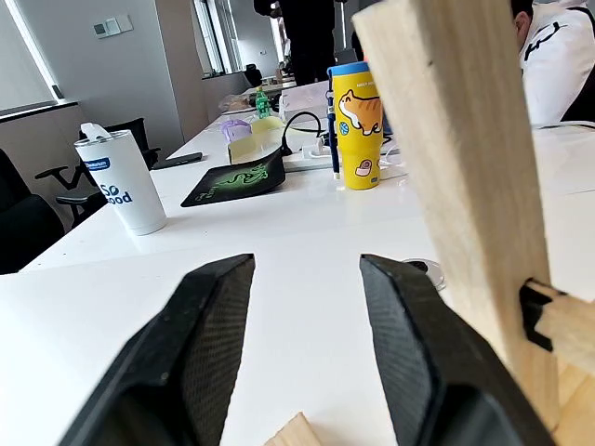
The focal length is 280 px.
Out of point [83, 280] and point [314, 177], closest to the camera is point [83, 280].
The distance from the camera to point [366, 181] comes out to 534 mm.
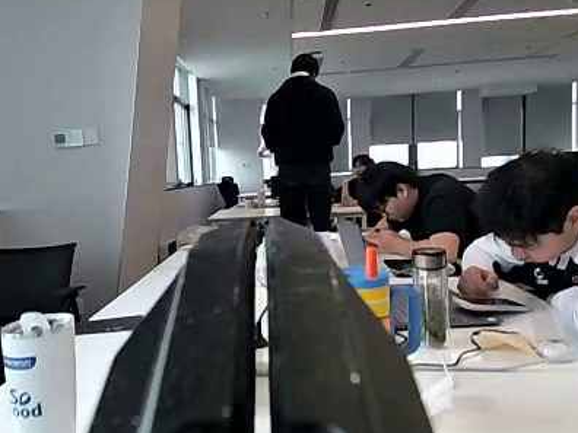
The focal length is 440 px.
Out of point [63, 341] and point [298, 232], closest to the camera is point [298, 232].
The distance from the camera to point [29, 432] comes out to 535 mm.
